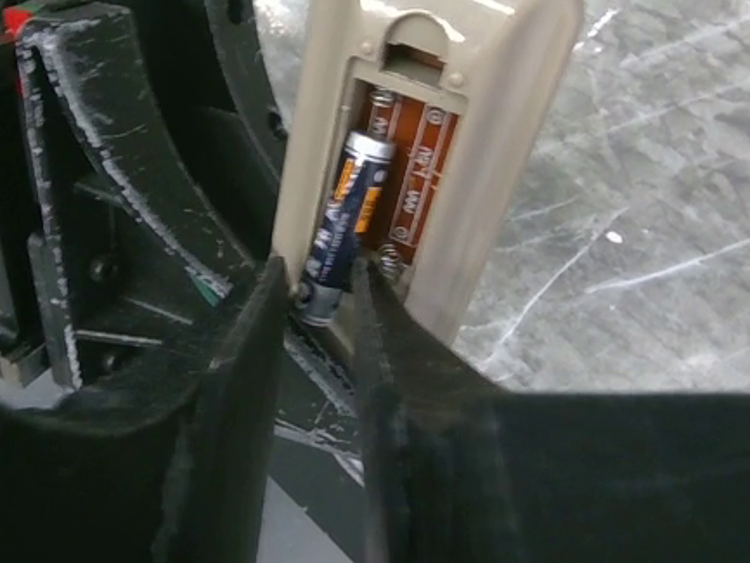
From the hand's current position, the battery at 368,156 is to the right.
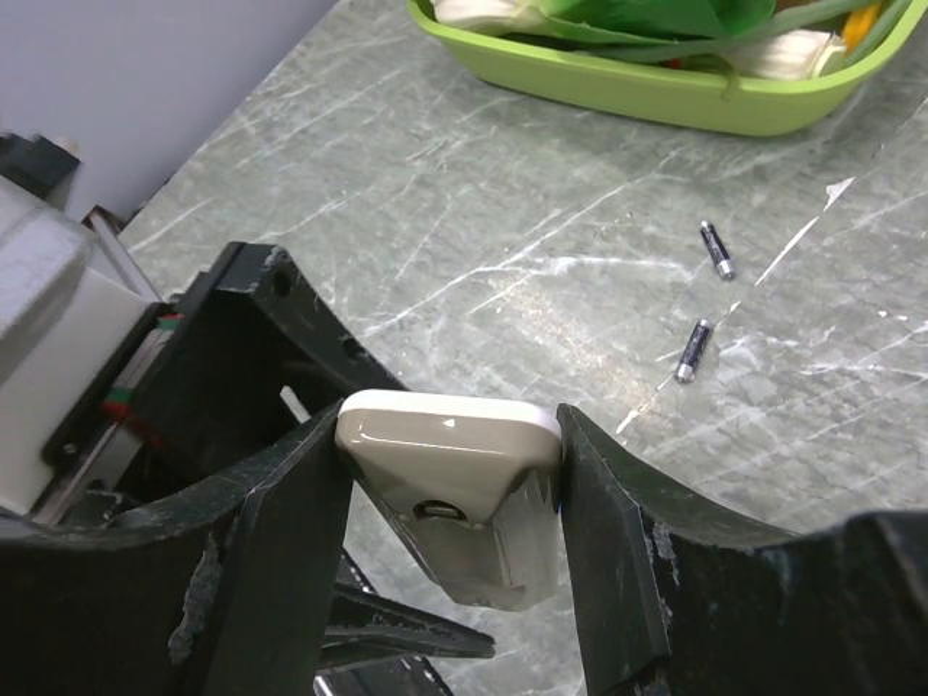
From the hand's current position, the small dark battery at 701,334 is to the right.
